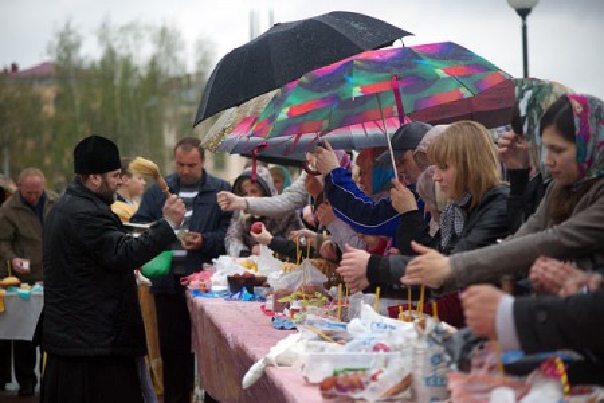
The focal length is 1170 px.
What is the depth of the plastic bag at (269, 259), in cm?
837.5
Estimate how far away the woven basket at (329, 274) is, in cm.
682.0
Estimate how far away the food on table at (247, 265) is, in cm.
869.1
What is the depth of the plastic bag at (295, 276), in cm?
670.3
